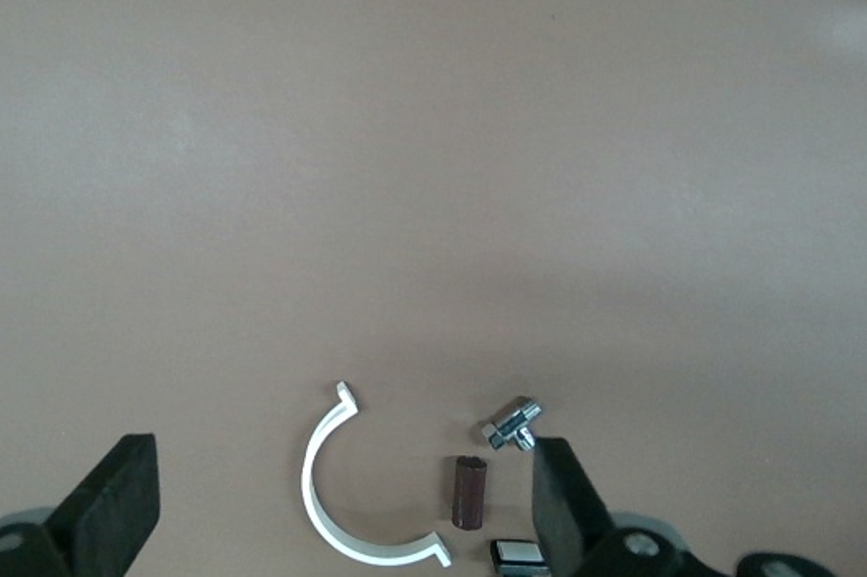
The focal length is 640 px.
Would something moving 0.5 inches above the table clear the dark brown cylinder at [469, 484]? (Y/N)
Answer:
N
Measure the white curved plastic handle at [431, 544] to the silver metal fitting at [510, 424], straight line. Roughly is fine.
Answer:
5 inches
